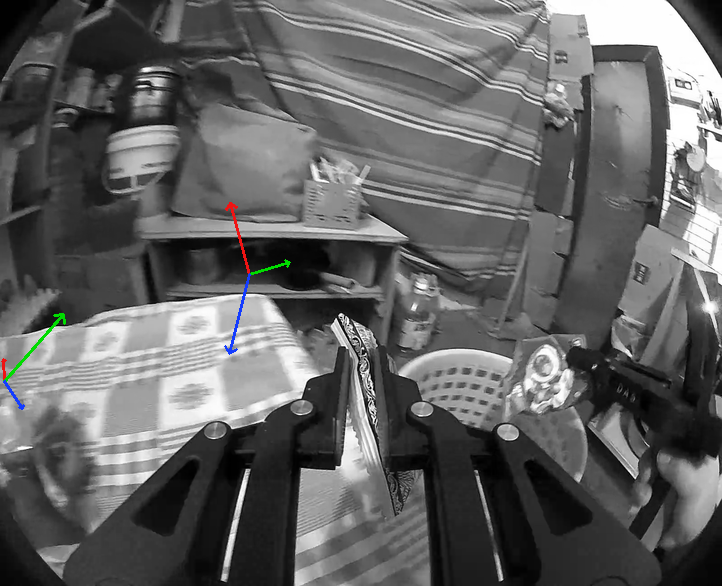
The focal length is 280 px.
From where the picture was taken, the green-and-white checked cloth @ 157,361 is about 28.5 cm away.
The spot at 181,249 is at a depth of 75.6 cm.
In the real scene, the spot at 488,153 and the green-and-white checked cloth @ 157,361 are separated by 142.0 cm, point to point.
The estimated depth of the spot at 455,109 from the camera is 104.1 cm.
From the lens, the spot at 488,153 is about 112.9 cm away.
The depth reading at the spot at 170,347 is 31.6 cm.
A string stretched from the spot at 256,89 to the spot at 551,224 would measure 168.7 cm.
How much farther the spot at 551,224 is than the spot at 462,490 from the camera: 132.5 cm.
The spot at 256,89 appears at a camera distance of 81.9 cm.
